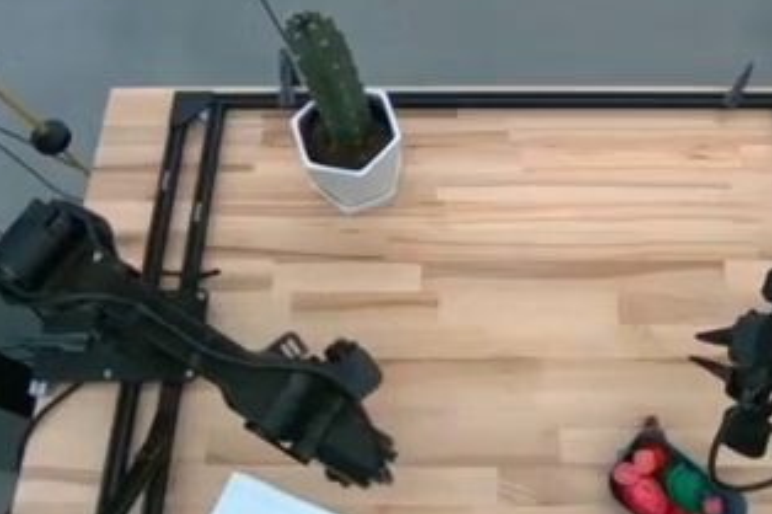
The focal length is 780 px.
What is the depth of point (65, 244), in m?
0.675
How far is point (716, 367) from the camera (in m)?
0.809
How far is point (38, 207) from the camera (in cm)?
67.2
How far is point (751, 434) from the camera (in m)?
0.748
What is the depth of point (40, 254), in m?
0.662
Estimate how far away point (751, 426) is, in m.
0.747
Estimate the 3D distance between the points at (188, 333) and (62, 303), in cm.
10.4
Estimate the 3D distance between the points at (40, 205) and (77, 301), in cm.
10.1
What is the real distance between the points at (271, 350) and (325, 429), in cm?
17.3
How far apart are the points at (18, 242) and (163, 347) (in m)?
0.150
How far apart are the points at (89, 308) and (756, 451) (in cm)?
61.3
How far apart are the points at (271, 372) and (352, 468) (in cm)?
13.1
